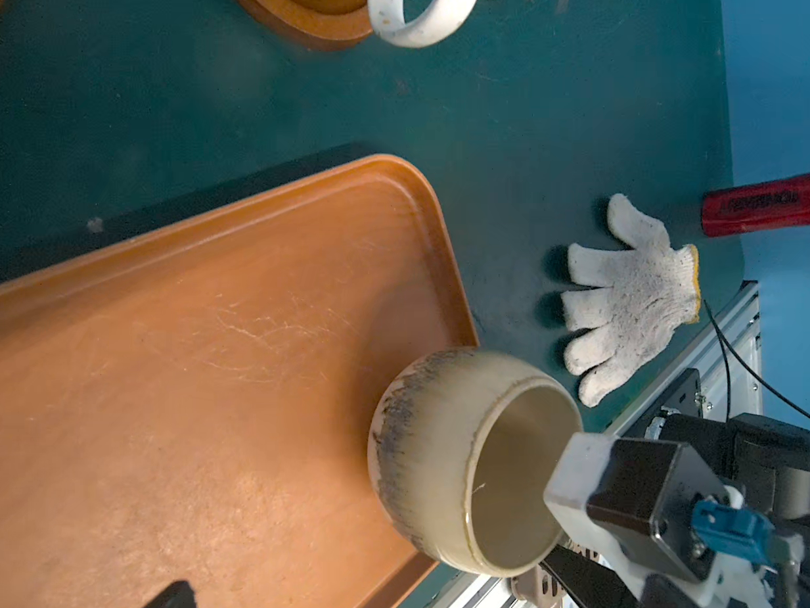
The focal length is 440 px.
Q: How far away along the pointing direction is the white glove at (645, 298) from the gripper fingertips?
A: 0.320 meters.
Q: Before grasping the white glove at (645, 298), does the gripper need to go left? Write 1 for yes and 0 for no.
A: 0
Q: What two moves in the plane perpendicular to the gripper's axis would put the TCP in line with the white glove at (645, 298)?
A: 0.218 meters to the right, 0.066 meters down.
